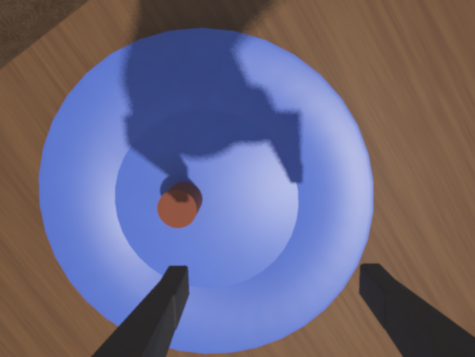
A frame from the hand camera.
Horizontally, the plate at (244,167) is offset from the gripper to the left.
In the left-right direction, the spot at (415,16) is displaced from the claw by 4.4 inches right.
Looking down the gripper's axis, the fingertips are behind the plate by 4.6 inches.
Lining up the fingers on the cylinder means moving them 2.4 inches left and 0.5 inches up.
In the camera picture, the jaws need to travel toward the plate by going up.
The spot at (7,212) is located 10.0 inches from the end effector's fingertips.
